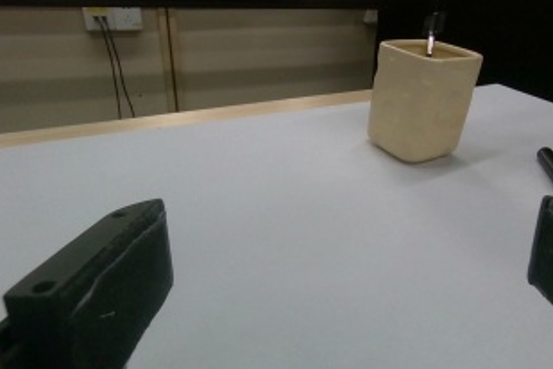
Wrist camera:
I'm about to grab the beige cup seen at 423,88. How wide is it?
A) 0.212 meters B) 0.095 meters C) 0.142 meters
B
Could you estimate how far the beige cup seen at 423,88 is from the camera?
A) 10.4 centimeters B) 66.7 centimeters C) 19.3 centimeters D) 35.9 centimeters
D
